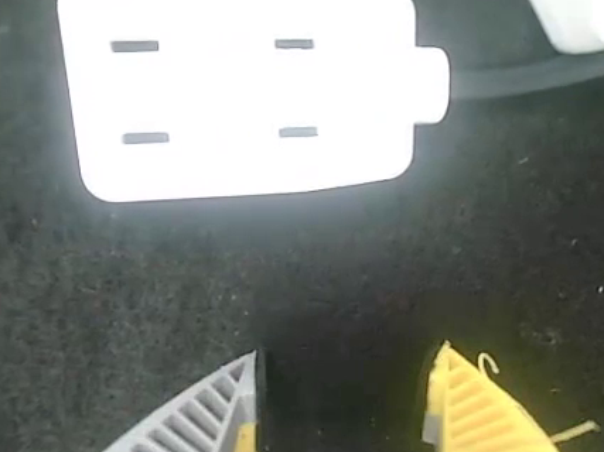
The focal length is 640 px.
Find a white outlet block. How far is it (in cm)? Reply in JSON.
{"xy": [244, 84], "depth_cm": 8.8}
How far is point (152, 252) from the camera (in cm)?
11.4
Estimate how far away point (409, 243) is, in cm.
11.7
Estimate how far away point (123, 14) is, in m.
0.083
